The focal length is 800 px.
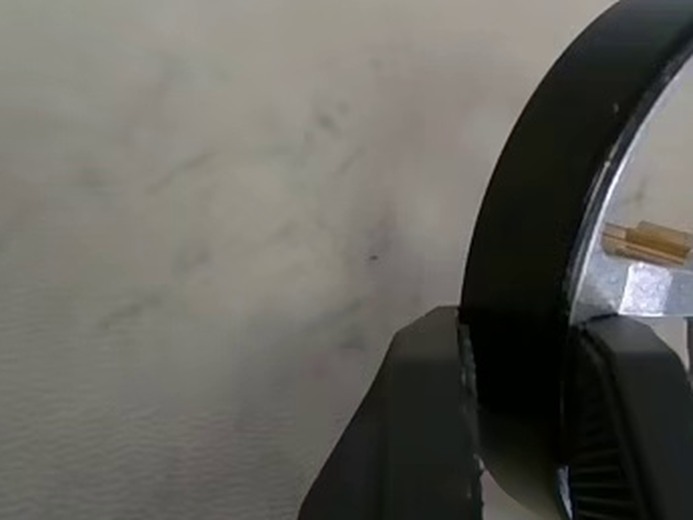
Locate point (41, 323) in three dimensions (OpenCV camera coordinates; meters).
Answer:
(-0.033, 0.007, 0.090)

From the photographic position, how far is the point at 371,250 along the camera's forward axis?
0.392 feet

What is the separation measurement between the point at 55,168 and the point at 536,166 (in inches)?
2.23

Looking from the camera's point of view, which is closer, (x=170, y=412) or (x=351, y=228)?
(x=170, y=412)

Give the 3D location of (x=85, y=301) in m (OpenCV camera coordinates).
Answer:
(-0.030, 0.005, 0.094)

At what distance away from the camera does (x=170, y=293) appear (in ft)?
0.33

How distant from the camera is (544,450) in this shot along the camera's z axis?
0.293 feet

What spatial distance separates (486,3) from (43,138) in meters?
0.10

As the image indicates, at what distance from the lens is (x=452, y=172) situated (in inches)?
5.41

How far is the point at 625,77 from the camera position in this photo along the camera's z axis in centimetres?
8.3

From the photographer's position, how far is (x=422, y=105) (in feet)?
0.46

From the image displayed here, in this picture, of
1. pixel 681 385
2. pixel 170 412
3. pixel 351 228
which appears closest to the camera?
pixel 681 385

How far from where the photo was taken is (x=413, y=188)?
0.428ft

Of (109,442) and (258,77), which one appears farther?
(258,77)

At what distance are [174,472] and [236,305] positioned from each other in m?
0.02

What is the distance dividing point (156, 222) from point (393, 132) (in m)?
0.05

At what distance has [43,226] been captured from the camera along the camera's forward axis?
0.09 m

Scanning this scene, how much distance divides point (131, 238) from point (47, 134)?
0.02 m

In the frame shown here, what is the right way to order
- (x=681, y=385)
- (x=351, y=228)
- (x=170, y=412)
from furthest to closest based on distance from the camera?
(x=351, y=228) → (x=170, y=412) → (x=681, y=385)

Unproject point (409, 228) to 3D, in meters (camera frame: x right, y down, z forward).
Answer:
(0.010, -0.005, 0.126)

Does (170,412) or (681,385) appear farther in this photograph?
(170,412)

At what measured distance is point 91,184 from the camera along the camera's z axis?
0.10m
